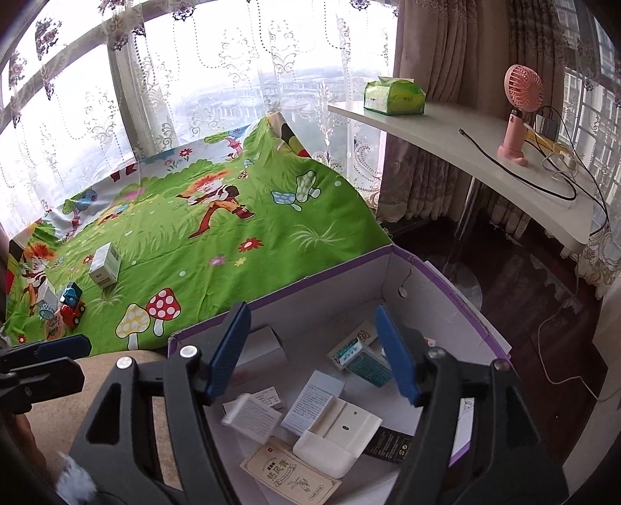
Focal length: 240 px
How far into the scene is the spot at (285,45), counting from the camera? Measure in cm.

55.5 cm

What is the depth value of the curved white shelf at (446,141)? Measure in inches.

13.7 in

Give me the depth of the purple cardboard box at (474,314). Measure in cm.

20.4 cm

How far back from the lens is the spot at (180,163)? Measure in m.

0.606 m

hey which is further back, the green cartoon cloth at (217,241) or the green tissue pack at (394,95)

The green tissue pack

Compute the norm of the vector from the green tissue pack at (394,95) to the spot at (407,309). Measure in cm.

44.8 cm

